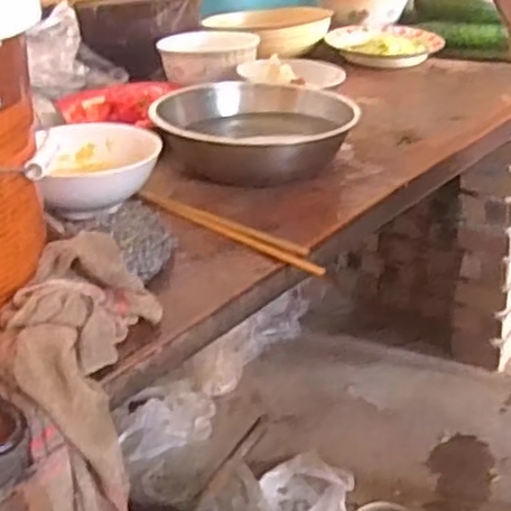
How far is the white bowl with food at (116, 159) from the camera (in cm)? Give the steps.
Opposite edges: (44, 168), (153, 168)
Actual span ≈ 11.6 cm
Apparent span = 153 − 44 = 109 px
Focal length ≈ 760 px
Depth = focal length × actual span / apparent span = 760 × 11.6 / 109 = 80.9 cm
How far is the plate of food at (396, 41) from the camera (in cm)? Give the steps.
Opposite edges: (325, 43), (445, 43)
Actual span ≈ 22.8 cm
Apparent span = 445 − 325 = 120 px
Depth = focal length × actual span / apparent span = 760 × 22.8 / 120 = 144.4 cm
